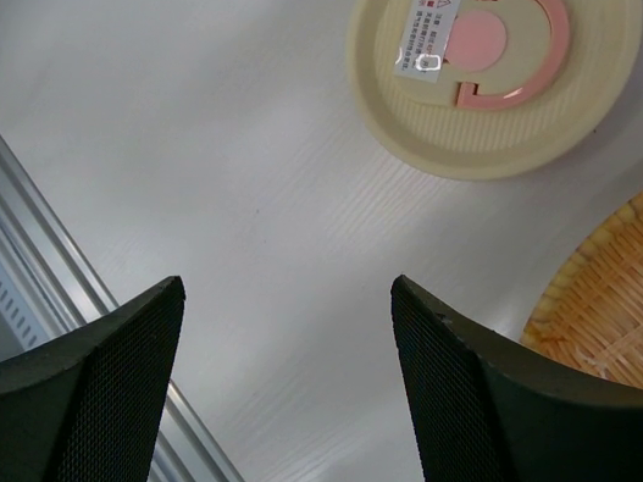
Along the gripper's pointing direction, how far is the fingertip plane from the small white rectangular sticker? A rough figure will do.
Answer:
Around 5 inches to go.
How far forward along the tool axis does the round cream plastic lid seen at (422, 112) sit relative to the gripper's fingertips? A rough figure will do.
Answer:
4 inches from the fingertips.
Within 2 inches, is the end effector aimed at the small white rectangular sticker? (Y/N)
Answer:
N
Do we move right or left to line up with the round cream plastic lid?
Answer:
Easy: right.
